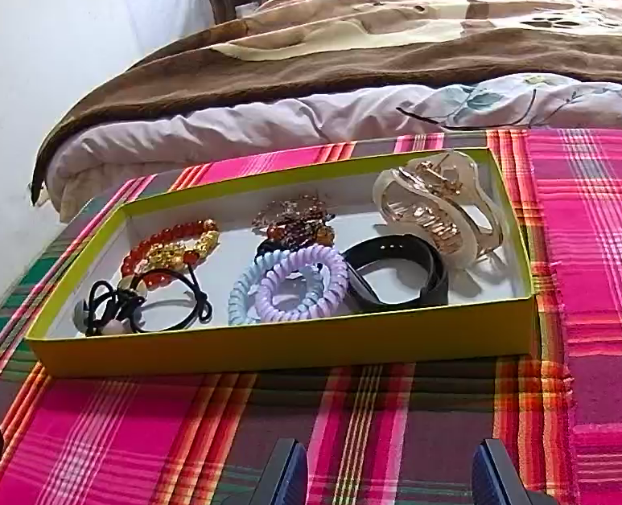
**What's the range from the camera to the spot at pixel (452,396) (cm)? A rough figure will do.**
The camera is 20 centimeters from the spot at pixel (452,396).

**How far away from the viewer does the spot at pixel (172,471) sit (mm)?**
Approximately 200 millimeters.

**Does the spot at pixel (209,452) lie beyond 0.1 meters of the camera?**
Yes

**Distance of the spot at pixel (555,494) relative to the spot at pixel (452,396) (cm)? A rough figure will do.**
About 6 centimeters apart.

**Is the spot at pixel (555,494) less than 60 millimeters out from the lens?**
No

